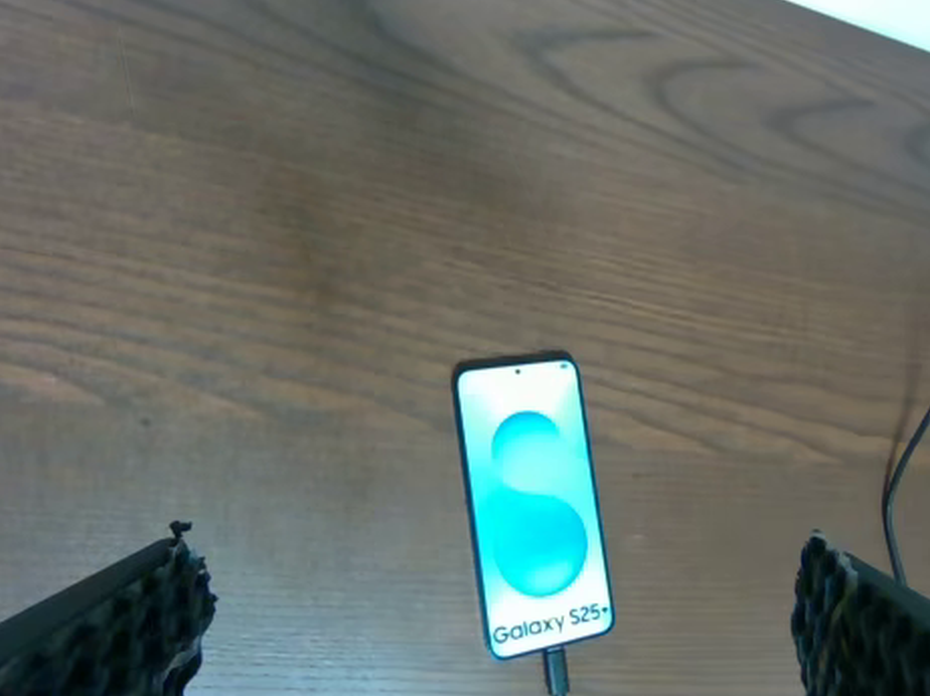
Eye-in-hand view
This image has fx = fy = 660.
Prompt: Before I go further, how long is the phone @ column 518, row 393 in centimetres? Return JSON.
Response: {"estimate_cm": 16.0}

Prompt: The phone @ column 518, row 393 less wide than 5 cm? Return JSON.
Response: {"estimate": false}

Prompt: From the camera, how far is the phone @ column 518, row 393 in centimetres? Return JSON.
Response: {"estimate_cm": 36.9}

